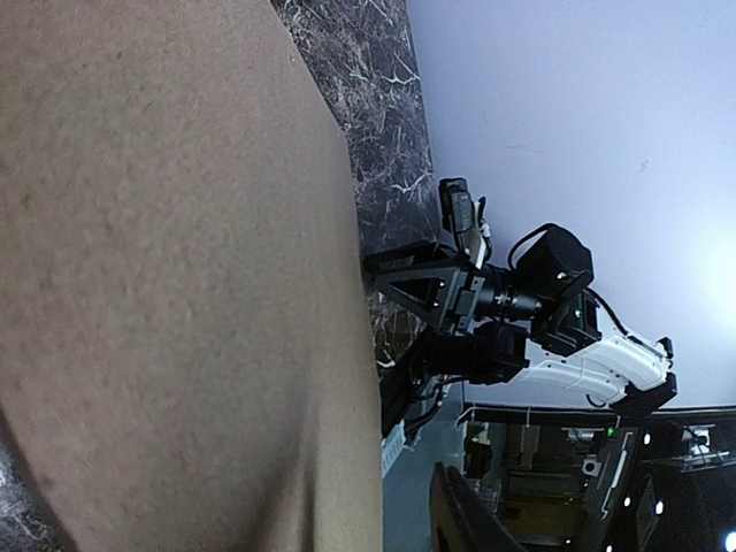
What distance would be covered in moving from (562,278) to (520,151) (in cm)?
39.5

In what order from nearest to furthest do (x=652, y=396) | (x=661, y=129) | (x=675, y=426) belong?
(x=652, y=396)
(x=661, y=129)
(x=675, y=426)

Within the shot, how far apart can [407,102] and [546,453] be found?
738.2 centimetres

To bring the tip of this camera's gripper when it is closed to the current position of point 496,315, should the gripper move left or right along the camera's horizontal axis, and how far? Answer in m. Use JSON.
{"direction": "right", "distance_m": 0.153}

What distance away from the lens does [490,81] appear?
2.127 feet

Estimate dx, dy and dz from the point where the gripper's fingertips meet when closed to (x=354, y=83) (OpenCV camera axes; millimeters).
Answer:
(-6, -275, 321)

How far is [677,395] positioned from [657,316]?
0.641 feet

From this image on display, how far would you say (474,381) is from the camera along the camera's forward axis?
547 mm

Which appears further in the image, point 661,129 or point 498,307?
point 661,129

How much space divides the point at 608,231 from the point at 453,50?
45.1 centimetres

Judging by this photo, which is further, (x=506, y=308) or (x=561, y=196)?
(x=561, y=196)

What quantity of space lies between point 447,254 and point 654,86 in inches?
21.91

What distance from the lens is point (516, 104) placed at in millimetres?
640

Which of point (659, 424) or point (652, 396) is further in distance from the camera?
point (659, 424)

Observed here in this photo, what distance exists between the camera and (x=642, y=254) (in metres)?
0.606

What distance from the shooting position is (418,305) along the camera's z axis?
0.384m

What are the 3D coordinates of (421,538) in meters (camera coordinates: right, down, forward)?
(0.118, 0.485, 0.618)

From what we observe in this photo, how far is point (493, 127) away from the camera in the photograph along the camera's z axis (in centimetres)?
67.1

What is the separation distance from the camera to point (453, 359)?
574 millimetres

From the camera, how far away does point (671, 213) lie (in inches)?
22.11

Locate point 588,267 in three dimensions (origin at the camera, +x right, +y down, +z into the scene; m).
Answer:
(0.238, -0.011, 0.362)

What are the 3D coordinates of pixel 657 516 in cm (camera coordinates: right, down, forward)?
(380.3, 303.8, 335.5)

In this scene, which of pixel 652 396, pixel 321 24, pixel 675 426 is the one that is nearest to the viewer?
pixel 321 24

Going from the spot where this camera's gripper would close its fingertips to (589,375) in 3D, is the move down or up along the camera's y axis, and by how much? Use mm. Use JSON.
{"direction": "down", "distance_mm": 89}

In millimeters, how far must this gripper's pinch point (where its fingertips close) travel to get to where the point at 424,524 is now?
691

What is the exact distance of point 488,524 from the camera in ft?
0.213

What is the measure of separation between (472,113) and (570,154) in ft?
0.659
